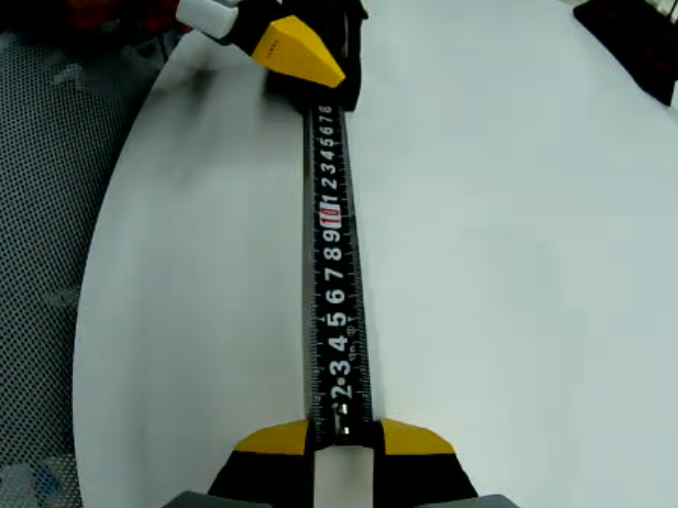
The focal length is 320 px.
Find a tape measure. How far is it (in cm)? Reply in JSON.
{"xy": [339, 379], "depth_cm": 11.2}
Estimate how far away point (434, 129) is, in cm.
18.0
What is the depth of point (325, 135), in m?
0.170
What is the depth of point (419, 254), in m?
0.151
